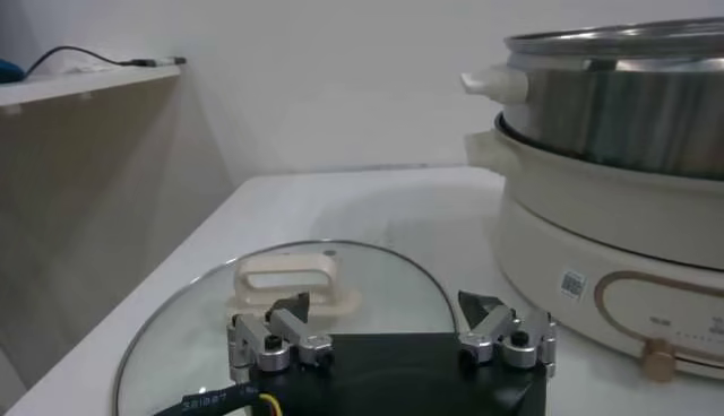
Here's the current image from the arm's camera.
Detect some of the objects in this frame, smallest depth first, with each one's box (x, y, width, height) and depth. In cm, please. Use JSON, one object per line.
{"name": "stainless steel steamer pot", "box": [463, 18, 261, 162], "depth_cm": 20.0}
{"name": "white electric cooker", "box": [463, 19, 261, 362], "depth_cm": 22.2}
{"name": "glass pot lid", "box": [113, 241, 344, 175], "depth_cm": 31.8}

